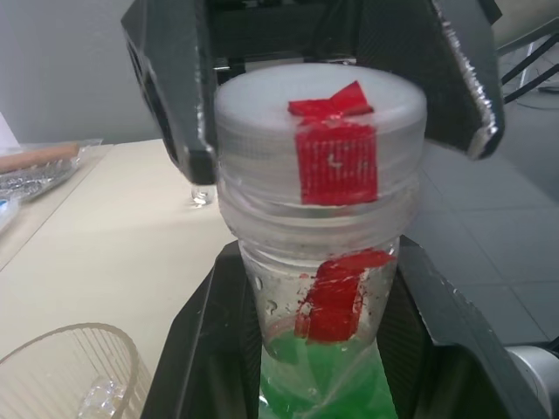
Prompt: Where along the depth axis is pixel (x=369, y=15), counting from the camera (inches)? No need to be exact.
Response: 3 in

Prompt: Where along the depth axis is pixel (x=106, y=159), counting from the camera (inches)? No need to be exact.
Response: 21 in

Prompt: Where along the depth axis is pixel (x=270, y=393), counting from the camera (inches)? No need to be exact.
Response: 3 in

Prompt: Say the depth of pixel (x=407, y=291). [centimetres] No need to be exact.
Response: 6 cm

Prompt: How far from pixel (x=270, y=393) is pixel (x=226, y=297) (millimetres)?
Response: 34 mm

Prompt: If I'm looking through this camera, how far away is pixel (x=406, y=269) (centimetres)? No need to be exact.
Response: 6 cm

